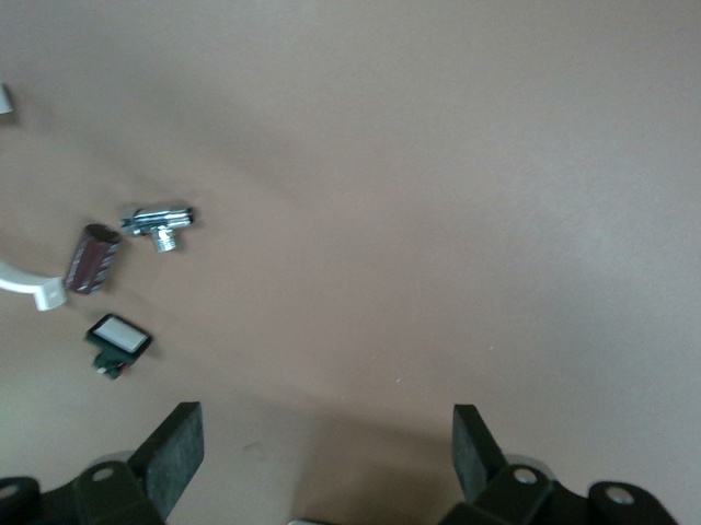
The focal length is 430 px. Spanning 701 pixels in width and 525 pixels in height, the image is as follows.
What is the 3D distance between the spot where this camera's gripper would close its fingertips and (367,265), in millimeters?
227

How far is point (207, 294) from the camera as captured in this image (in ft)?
1.318

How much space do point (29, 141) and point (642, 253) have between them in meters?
0.535

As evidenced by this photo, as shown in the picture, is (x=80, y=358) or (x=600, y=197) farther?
(x=80, y=358)

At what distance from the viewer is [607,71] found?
12.38 inches

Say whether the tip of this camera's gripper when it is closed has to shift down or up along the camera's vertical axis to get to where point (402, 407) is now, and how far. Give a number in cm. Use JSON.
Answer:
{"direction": "down", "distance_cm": 8.2}

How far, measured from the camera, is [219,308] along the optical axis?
406mm

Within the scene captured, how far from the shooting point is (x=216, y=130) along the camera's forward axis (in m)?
0.348

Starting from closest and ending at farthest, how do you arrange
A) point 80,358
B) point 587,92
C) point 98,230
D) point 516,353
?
1. point 587,92
2. point 98,230
3. point 516,353
4. point 80,358

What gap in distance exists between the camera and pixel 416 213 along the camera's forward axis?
0.362m

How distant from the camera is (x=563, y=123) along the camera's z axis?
0.329m

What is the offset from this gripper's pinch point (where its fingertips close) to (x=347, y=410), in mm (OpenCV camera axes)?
(4, 87, 275)

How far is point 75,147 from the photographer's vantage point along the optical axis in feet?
1.183

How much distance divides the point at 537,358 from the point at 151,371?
0.387m

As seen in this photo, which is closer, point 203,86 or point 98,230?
point 203,86

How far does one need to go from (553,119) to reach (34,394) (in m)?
0.578

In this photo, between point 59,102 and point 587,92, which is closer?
point 587,92

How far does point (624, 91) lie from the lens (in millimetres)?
318

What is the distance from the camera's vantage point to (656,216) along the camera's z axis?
34.9 cm

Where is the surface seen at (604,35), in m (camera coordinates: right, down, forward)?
(0.182, -0.169, 0.307)

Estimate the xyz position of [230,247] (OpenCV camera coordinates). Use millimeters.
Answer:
(-112, -18, 383)

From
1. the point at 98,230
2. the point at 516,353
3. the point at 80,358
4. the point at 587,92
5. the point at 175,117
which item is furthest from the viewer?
the point at 80,358

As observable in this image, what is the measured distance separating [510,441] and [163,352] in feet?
1.212

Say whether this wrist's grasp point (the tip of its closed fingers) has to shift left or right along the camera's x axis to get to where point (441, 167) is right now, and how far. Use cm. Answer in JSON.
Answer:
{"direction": "right", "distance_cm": 8.2}

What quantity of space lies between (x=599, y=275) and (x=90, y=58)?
1.513ft

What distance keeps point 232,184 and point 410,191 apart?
5.95 inches

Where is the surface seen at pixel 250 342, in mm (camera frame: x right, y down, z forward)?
(-102, 75, 418)
